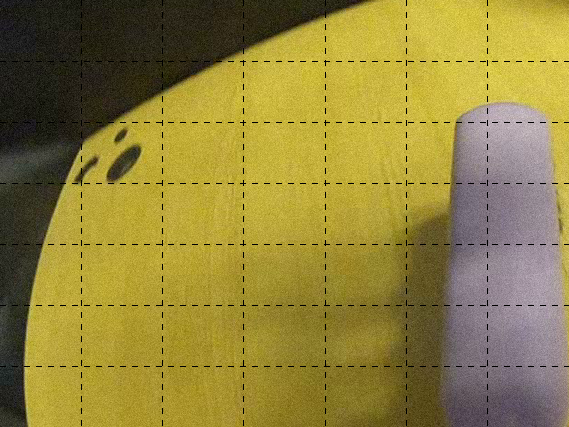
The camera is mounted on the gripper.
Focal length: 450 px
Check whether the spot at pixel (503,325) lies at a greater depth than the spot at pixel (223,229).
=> No.
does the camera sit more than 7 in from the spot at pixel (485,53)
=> Yes.
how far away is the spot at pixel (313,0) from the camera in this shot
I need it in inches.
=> 16.5
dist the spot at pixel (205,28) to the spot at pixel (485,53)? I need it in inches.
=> 11.6
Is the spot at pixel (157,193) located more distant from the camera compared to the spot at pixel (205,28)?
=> No.
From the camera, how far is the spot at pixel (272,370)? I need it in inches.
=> 8.4
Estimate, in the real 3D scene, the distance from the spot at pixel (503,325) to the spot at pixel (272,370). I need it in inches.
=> 5.7
